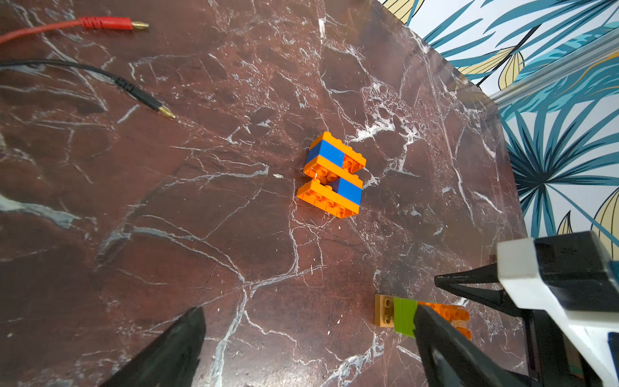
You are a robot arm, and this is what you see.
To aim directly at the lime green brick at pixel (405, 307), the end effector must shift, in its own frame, down.
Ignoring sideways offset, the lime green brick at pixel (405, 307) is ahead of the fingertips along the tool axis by 9cm.
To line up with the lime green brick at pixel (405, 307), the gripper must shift right.
